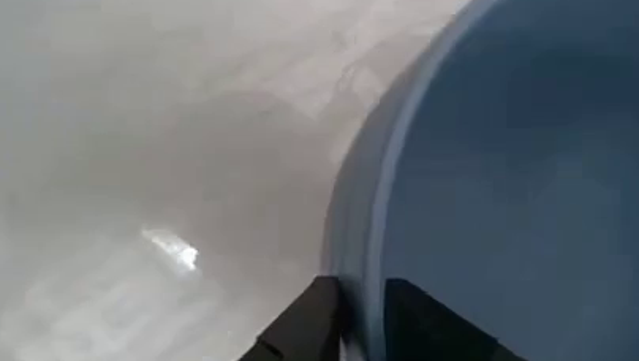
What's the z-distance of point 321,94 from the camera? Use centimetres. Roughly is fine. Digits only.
26
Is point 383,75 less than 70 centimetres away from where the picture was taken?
yes
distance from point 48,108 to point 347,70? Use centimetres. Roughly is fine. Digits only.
14
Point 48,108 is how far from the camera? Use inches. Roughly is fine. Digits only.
8
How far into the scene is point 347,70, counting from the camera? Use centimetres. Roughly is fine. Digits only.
27
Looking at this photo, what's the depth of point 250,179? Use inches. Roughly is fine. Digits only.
10
